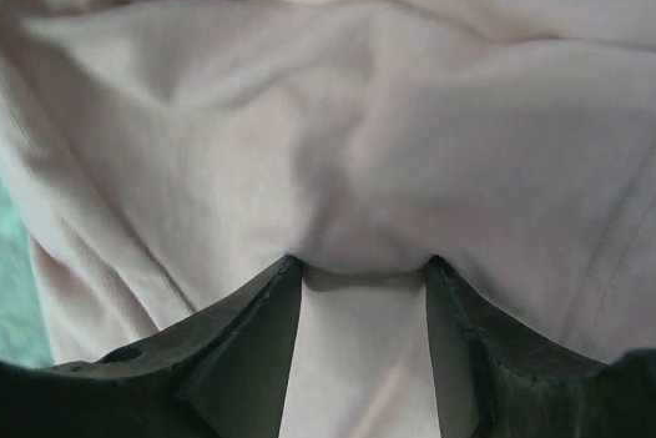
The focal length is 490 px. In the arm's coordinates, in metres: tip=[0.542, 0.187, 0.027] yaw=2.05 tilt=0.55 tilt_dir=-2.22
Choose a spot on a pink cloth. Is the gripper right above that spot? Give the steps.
Pink cloth: at (520, 94)
Spot straight below the gripper: (366, 257)
Error right in the image ≈ 0.042 m
Error up in the image ≈ 0.052 m
Image right, in the arm's axes = (cos(yaw), sin(yaw)) = (cos(2.05), sin(2.05)) = (-0.461, 0.887)
Image up, in the arm's axes = (-sin(yaw), cos(yaw)) = (-0.887, -0.461)
Move = error right × image right + error up × image up = 0.042 × (-0.461, 0.887) + 0.052 × (-0.887, -0.461) = (-0.065, 0.013) m
Goal = tip + move = (0.542, 0.187) + (-0.065, 0.013) = (0.477, 0.200) m
Length of the move = √((-0.065)² + 0.013²) = 0.066 m
Lined up (within 0.02 m)? 0.066 ≥ 0.02, so no
